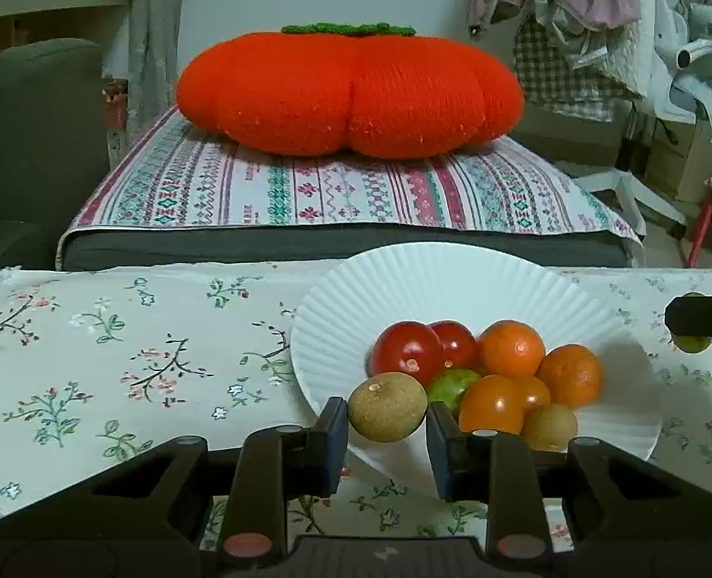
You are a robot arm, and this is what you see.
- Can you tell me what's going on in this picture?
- A black gripper holds a small round brownish fruit over a table with a flowered cloth, where small colorful fruits sit together, while a big red knitted cushion rests on a patterned cover behind.
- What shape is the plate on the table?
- The plate is round with a ridged rim.
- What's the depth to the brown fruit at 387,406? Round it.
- 14 centimeters.
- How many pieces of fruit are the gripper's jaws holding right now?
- Just one.
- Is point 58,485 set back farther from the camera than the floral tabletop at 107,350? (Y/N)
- N.
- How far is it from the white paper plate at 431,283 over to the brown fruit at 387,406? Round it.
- 18 centimeters.
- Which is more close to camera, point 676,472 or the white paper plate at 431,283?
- Point 676,472.
